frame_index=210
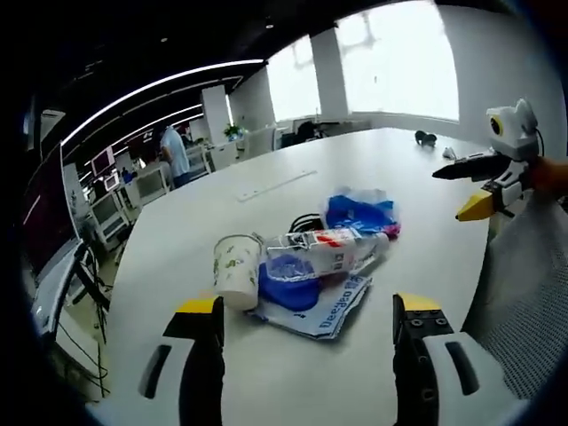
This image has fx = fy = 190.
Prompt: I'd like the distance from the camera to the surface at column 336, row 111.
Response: 107.9in

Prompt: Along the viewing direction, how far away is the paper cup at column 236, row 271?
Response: 7.9in

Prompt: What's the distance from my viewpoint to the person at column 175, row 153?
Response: 76.1in

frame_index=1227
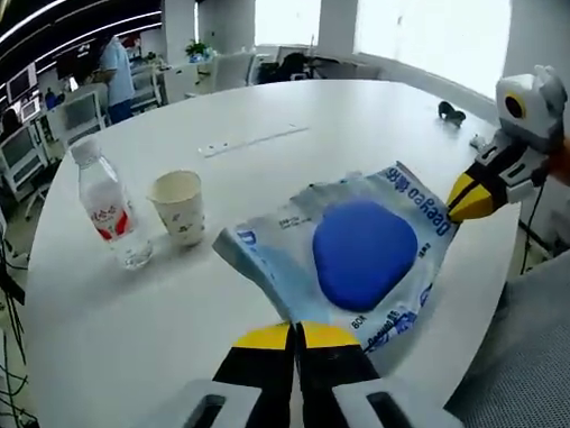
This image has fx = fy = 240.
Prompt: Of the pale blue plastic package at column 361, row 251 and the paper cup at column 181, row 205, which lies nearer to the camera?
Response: The pale blue plastic package

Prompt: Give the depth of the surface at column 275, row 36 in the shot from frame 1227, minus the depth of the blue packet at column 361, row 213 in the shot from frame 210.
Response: 113.6in

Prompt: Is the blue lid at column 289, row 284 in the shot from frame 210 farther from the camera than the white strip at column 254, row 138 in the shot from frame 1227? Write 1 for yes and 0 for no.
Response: 0

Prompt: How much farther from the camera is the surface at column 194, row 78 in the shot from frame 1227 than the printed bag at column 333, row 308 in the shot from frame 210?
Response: 93.8in

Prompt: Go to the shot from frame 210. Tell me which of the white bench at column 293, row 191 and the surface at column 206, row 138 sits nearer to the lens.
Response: The white bench at column 293, row 191

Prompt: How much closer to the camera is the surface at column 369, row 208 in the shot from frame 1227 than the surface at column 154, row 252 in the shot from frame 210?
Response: 6.9in

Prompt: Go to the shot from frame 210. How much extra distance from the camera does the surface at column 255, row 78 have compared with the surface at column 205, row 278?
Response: 148.6in

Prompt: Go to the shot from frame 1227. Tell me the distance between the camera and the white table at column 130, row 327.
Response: 8.1in

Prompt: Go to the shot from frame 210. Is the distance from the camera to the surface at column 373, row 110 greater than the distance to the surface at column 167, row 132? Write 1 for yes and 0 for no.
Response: 1

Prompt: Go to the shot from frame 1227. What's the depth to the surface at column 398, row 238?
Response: 7.2in

